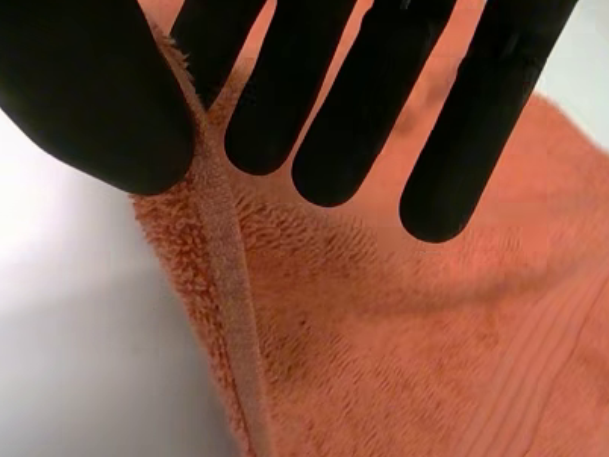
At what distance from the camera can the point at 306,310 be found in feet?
0.908

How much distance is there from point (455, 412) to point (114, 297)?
5.68 inches

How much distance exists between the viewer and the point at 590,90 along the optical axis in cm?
51.6

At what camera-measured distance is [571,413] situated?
0.877 ft

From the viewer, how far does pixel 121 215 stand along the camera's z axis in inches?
10.60

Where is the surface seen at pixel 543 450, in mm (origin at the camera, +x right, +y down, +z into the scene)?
(97, 90, 252)

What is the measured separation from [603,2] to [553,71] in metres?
0.228

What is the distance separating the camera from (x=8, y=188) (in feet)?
0.839

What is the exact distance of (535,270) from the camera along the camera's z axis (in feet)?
1.032

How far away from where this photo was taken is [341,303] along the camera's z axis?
28.6 centimetres

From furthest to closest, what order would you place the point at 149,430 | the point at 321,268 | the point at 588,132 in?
the point at 588,132
the point at 321,268
the point at 149,430

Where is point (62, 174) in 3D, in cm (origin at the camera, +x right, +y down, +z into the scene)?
(-11.2, -2.5, 26.8)

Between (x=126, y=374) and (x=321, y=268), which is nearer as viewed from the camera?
(x=126, y=374)

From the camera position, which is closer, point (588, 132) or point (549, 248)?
point (549, 248)

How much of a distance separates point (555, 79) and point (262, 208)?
12.61 inches

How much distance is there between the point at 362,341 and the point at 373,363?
0.058 feet

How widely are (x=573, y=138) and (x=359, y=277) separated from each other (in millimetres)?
244

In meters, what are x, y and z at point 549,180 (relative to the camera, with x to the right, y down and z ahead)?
(0.157, -0.031, 0.400)

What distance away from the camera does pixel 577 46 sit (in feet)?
1.839

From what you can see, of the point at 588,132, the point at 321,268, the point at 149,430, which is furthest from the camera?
the point at 588,132

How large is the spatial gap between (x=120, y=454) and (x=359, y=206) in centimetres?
16.8

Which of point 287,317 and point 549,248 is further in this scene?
point 549,248

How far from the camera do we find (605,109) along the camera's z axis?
50.8 cm
